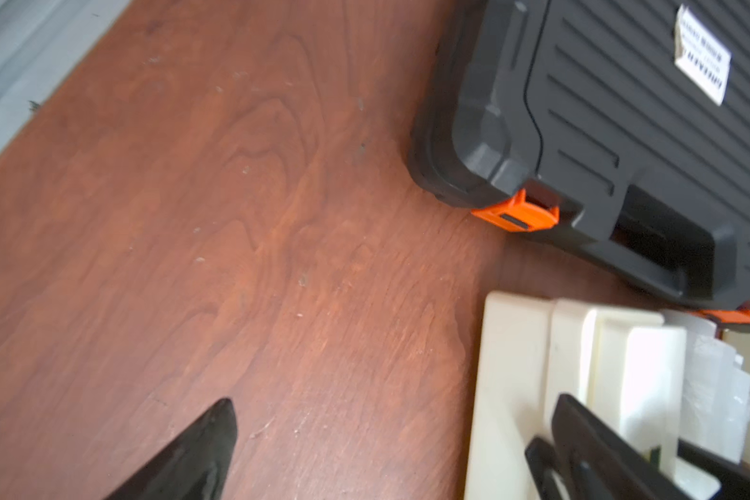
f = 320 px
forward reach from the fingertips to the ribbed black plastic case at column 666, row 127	15.2 centimeters.
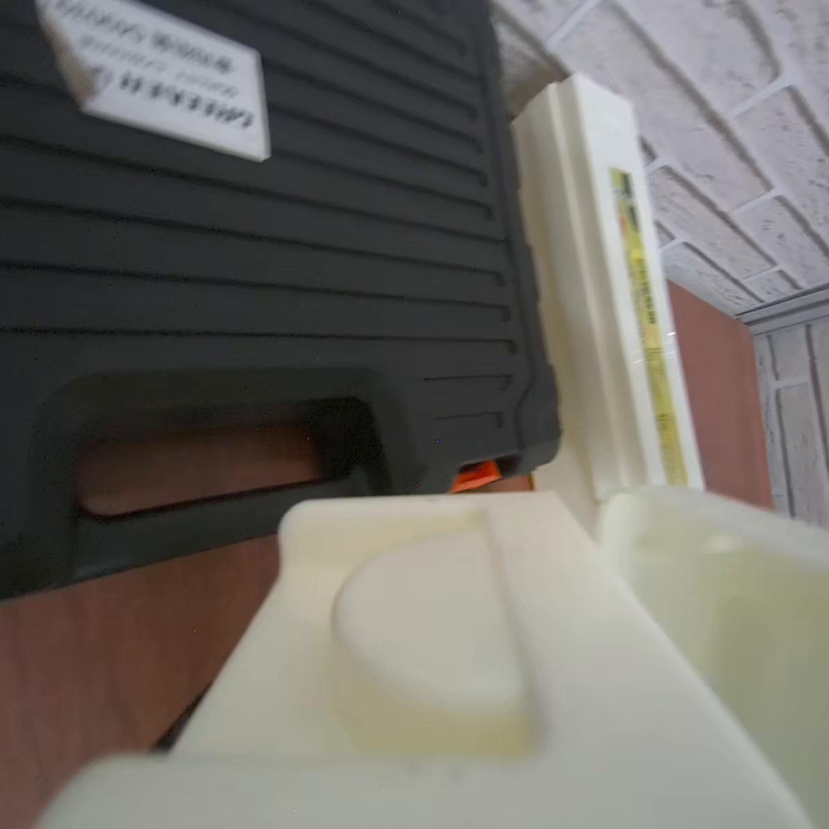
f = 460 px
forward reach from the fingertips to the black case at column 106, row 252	8.3 centimeters.
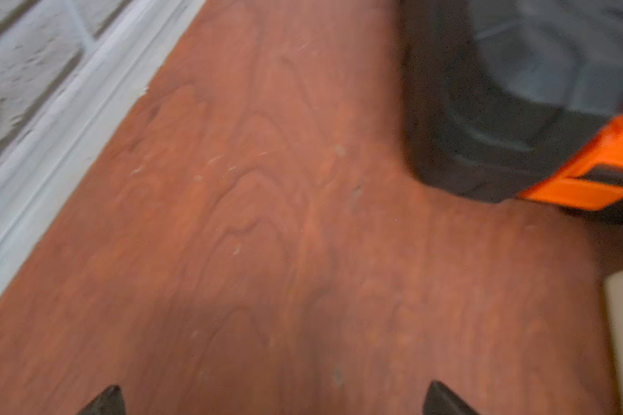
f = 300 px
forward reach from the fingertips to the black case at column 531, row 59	6.1 centimeters.
